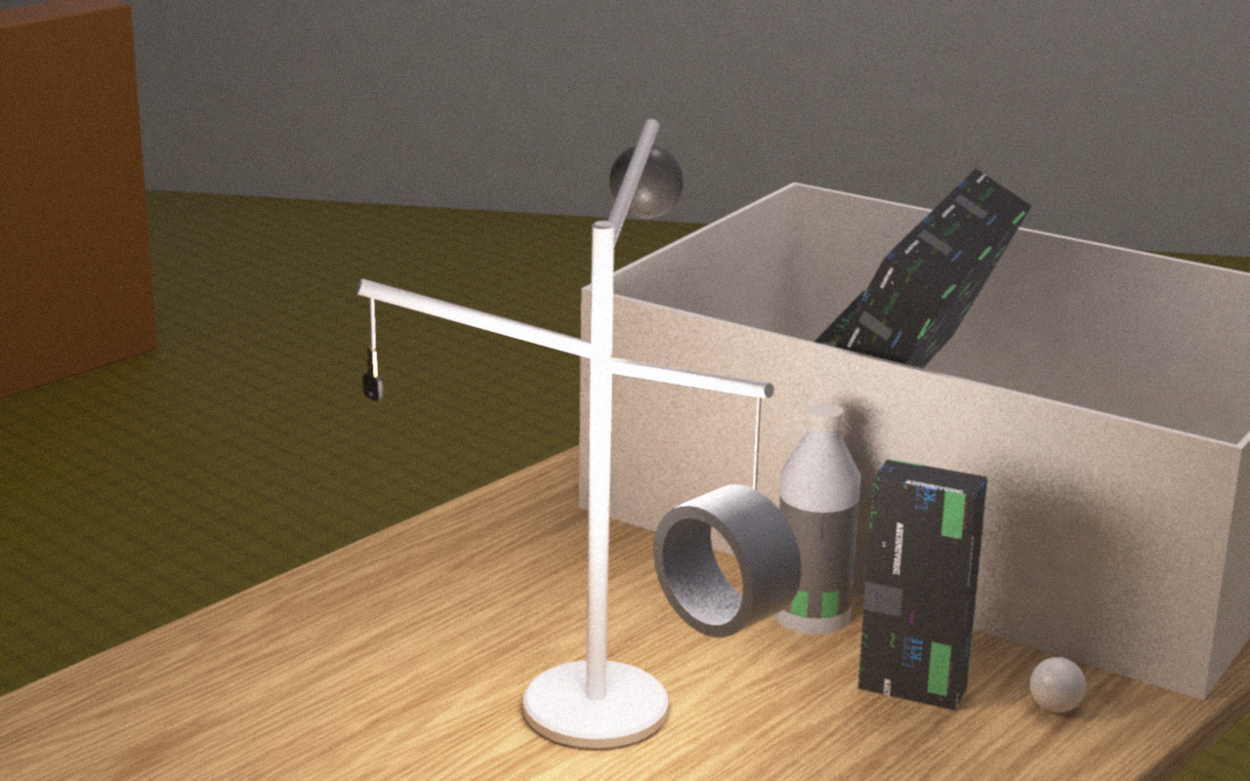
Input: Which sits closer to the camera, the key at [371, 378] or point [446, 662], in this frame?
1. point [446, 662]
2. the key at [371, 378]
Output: 2. the key at [371, 378]
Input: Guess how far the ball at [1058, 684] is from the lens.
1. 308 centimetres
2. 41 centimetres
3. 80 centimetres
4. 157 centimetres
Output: 4. 157 centimetres
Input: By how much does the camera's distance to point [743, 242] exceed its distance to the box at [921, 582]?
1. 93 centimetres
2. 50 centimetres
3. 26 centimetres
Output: 2. 50 centimetres
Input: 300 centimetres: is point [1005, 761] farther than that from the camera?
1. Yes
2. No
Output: 2. No
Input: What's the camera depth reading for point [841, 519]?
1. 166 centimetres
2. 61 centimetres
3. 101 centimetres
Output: 1. 166 centimetres
